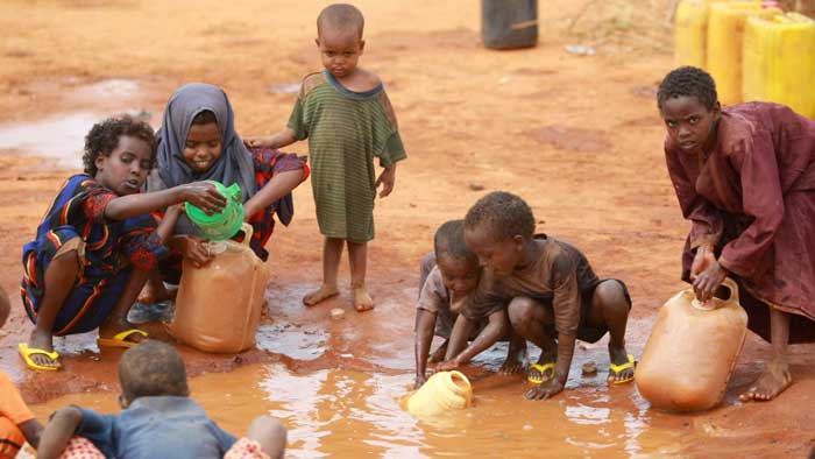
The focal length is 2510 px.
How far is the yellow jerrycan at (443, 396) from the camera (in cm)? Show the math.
Opposite edges: (406, 402), (472, 385)
True size: about 27.6 cm
Size in the image = sqrt((472 - 406)^2 + (402 - 385)^2) = 68 px
Distance from the camera = focal length * true size / size in the image = 2510 * 27.6 / 68 = 1018.8 cm
